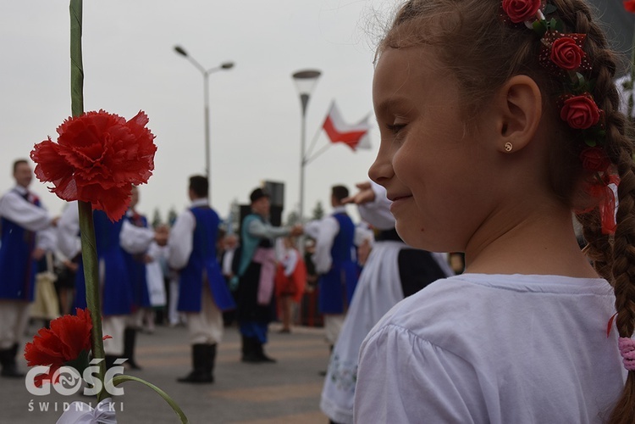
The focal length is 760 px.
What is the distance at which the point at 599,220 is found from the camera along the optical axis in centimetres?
120

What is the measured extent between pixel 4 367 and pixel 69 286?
263 inches

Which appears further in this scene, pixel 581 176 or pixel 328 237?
pixel 328 237

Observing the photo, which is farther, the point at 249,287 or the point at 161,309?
the point at 161,309

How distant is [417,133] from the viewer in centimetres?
96

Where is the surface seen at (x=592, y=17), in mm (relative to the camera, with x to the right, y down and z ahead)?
(397, -281, 1093)

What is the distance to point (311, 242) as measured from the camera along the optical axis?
17500 millimetres

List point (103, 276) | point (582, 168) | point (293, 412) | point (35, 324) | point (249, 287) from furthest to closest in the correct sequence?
point (35, 324), point (249, 287), point (103, 276), point (293, 412), point (582, 168)

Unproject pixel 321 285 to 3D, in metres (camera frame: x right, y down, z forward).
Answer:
(0.05, 0.91, 9.44)

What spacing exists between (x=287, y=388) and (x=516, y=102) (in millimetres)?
6136

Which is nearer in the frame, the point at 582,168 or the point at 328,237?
the point at 582,168

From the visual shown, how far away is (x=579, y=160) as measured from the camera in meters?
1.01

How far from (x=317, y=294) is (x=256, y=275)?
6.64 metres

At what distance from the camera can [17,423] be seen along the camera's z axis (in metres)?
4.71

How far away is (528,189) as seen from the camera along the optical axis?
0.97 metres

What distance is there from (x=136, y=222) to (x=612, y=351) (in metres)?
7.90

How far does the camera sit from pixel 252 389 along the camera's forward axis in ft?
21.9

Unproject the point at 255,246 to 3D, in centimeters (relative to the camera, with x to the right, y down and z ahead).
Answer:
(-76, 42, 921)

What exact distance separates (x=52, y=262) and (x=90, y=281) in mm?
13889

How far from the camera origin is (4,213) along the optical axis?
6.85 meters

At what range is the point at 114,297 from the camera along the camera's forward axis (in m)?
6.80

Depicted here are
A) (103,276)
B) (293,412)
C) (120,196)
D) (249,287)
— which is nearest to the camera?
(120,196)

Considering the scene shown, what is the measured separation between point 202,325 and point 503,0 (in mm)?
6559
